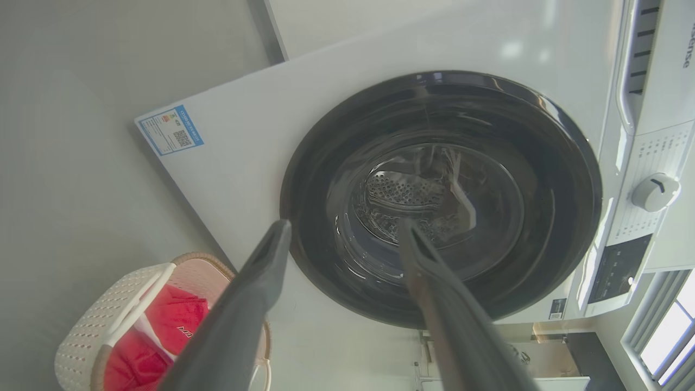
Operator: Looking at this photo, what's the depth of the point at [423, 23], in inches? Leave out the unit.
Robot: 12.2
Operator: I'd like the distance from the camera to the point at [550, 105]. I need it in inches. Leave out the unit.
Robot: 12.1
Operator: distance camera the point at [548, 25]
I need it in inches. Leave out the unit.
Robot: 11.4
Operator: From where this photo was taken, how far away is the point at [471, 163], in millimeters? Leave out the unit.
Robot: 396
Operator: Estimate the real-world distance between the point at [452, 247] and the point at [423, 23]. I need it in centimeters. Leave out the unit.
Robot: 36.6
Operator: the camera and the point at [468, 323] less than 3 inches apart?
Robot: yes
